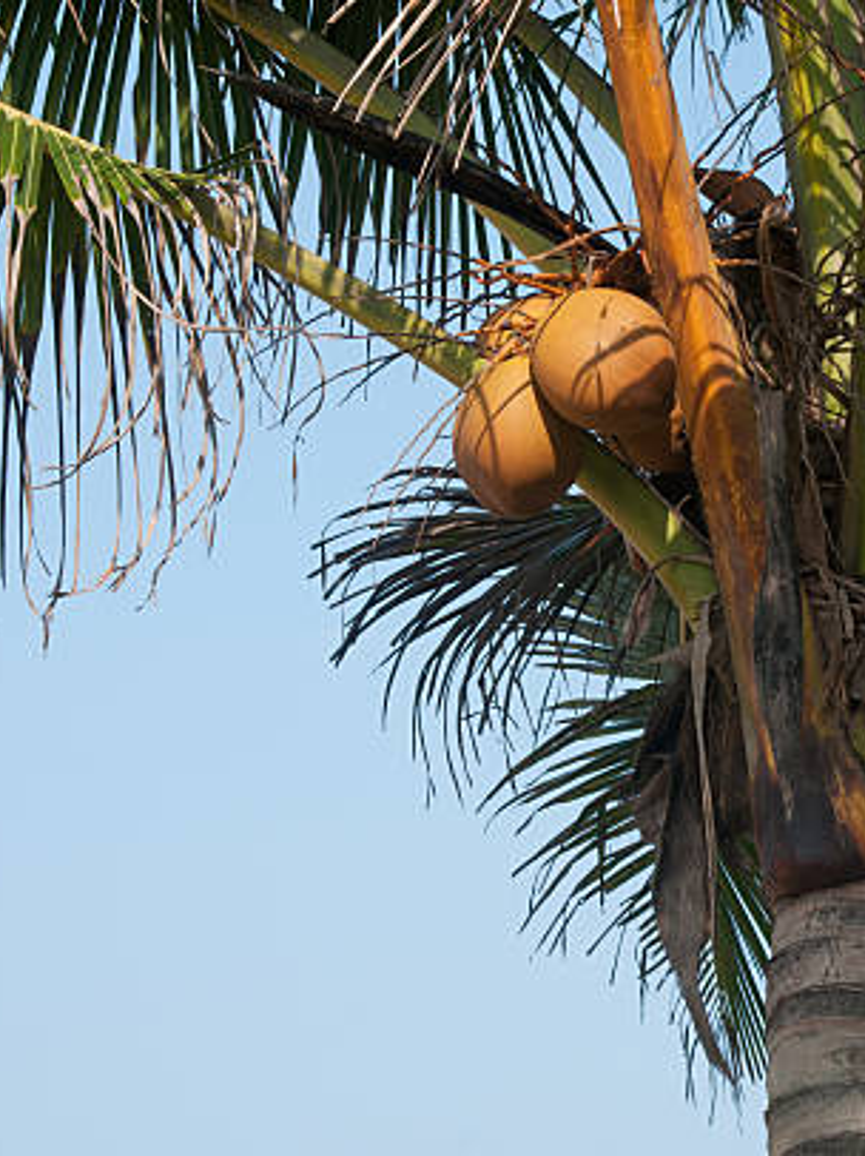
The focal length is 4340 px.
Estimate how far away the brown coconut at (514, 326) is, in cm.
528.9
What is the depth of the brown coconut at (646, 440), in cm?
532.4
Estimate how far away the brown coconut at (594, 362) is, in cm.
500.4
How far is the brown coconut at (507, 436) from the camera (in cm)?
509.0
